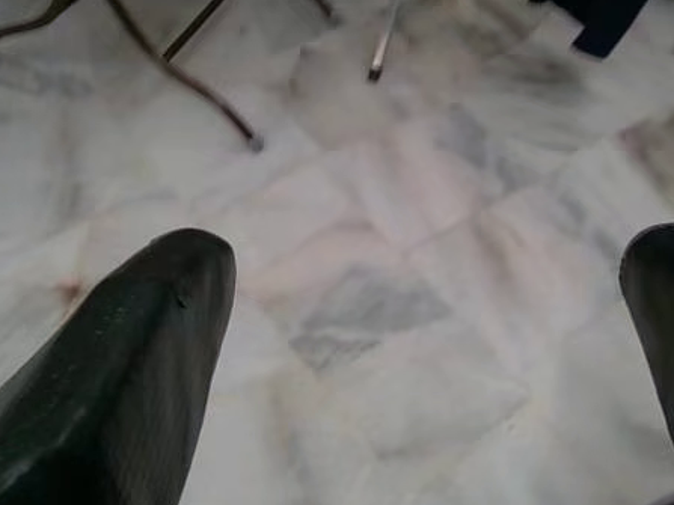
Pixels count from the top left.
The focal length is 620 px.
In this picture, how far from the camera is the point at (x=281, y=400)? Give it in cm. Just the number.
86.5
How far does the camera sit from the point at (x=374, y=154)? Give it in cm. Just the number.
115.6
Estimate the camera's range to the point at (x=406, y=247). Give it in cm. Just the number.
102.4
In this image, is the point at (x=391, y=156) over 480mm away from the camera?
yes
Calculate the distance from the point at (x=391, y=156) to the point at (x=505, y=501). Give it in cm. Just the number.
63.6
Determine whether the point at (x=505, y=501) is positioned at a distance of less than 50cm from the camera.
no
